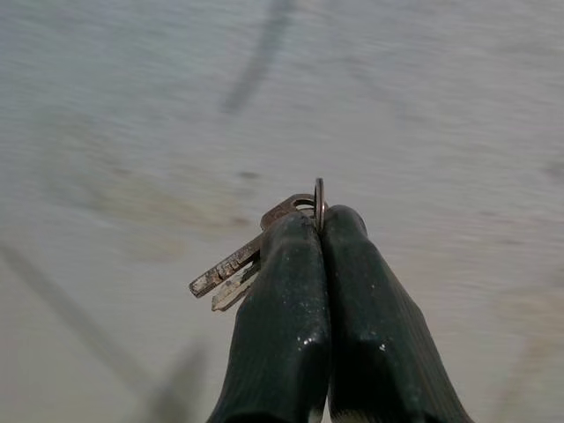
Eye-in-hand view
[request] Relative to the keys at (251, 256), how far back does pixel (77, 93) sit?
[reply] Approximately 6.9 cm.
[request] What is the distance between the keys at (251, 256) and pixel (536, 325), measured point to point?
[reply] That's roughly 19.4 cm.
[request] Which is nearer to the camera, would you say: pixel (536, 325) or pixel (488, 190)?
[reply] Pixel (488, 190), I think.
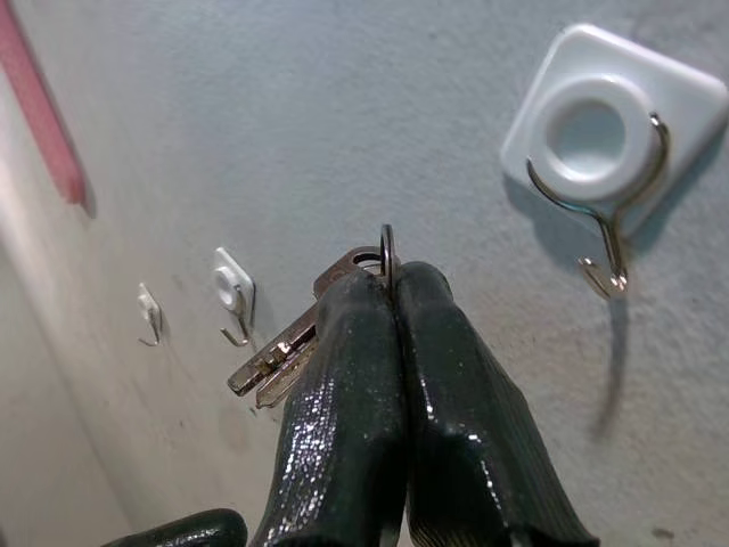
[request] Relative to pixel (725, 229), how far back does pixel (158, 419) sit?
[reply] Approximately 53.5 cm.
[request] What is the distance between the keys at (300, 341) and pixel (725, 229), measured point to point?
[reply] That's roughly 9.9 cm.
[request] Which is nearer to the camera, would you say: pixel (27, 198) or pixel (699, 64)?
[reply] Pixel (699, 64), I think.
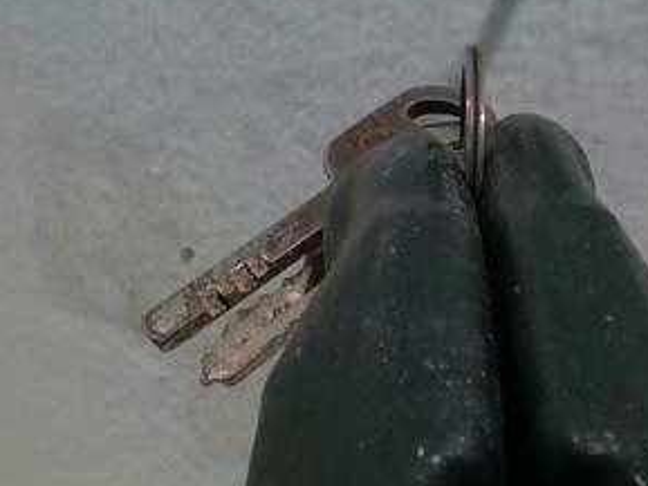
[request] Relative to the keys at (279, 263), how far back does pixel (548, 95) sit?
[reply] Approximately 4.4 cm.
[request] What is the distance between pixel (324, 115) and the keys at (279, 263), measured point to point?
[reply] That's roughly 7.4 cm.
[request] Which is nearer to the camera, would you say: pixel (324, 115) or pixel (624, 52)?
[reply] Pixel (624, 52), I think.
